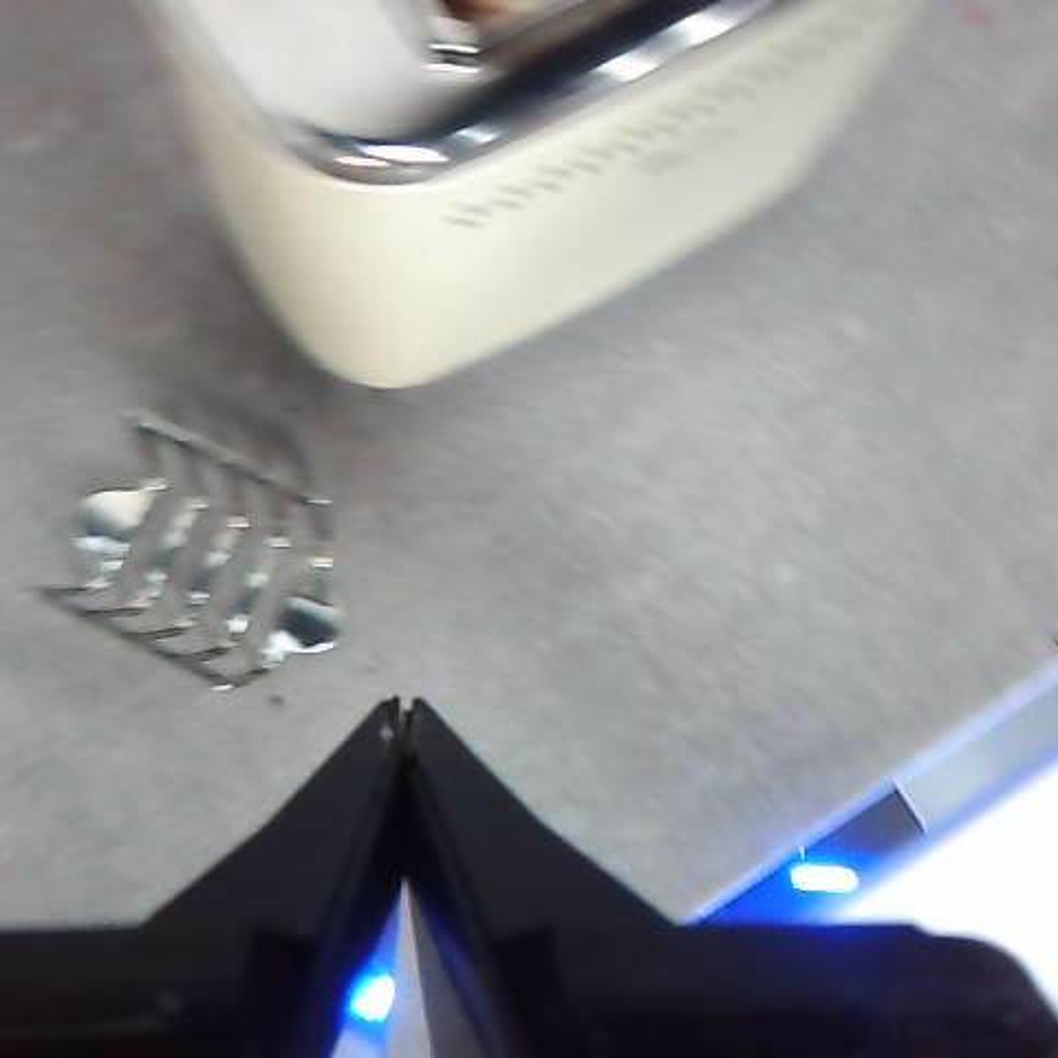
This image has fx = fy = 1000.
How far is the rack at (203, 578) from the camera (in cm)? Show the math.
True size ≈ 11.3 cm
Edge pixels: (100, 490), (339, 619)
Size in pixels = √((339 - 100)² + (619 - 490)²) = 272 px
Depth = focal length · true size / size in pixels = 1000 · 11.3 / 272 = 41.5 cm
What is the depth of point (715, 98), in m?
0.292
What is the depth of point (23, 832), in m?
0.387
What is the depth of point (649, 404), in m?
0.429
